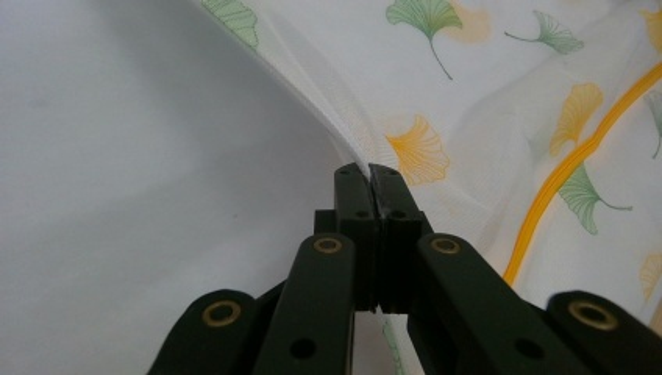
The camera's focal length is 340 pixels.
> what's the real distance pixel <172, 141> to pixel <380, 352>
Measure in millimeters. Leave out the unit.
118
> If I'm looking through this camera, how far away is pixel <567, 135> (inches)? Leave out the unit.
8.8
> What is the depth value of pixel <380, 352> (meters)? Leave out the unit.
0.130
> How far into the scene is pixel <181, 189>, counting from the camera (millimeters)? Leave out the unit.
135
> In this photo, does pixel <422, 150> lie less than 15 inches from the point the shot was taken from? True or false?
True.
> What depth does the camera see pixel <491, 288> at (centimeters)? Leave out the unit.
6.0
